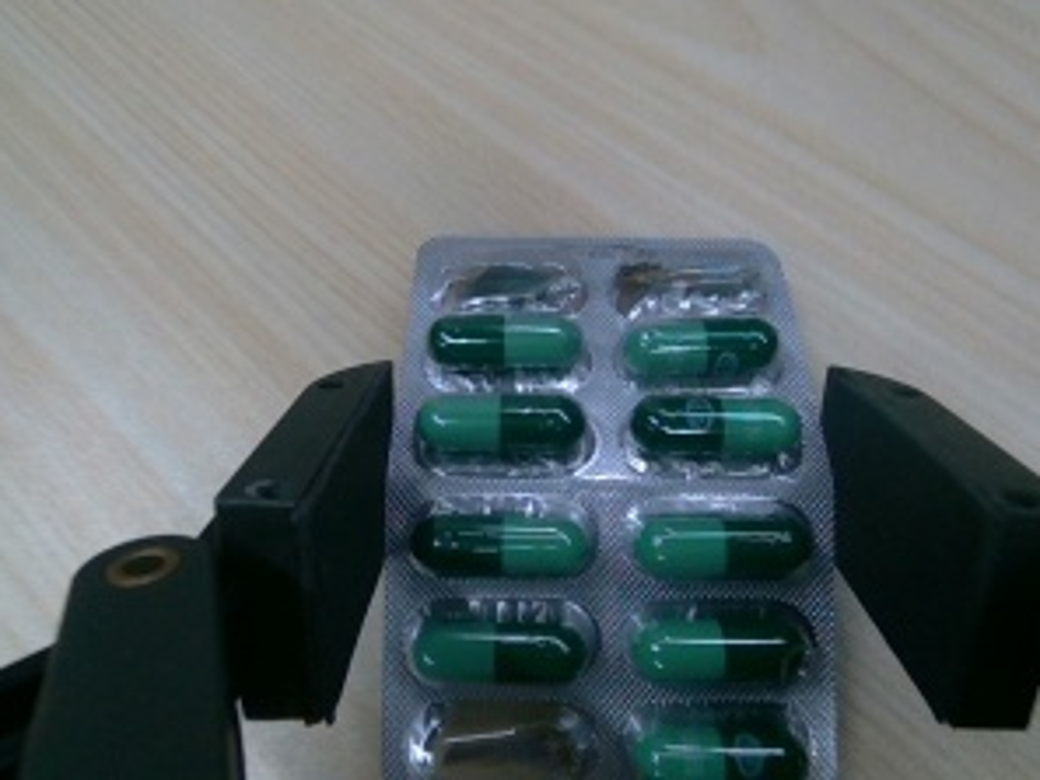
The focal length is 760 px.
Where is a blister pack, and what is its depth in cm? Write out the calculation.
Position in the image: (611, 610)
Opposite edges: (390, 508), (831, 508)
Size in the image = 831 - 390 = 441 px
Physical size ≈ 4.8 cm
Depth = focal length * physical size / size in the image = 760 * 4.8 / 441 = 8.3 cm
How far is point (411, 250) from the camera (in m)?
0.132
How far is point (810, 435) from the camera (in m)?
0.086
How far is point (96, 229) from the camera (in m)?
0.133
